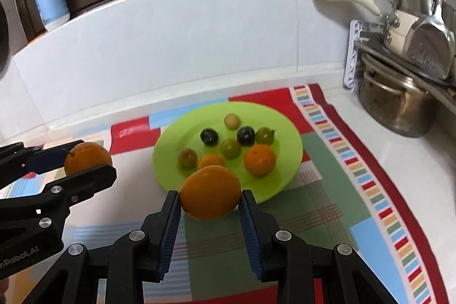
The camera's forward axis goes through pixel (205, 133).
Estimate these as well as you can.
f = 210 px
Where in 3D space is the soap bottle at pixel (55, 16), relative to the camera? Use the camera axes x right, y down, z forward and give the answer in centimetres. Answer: (-28.7, -22.9, 26.2)
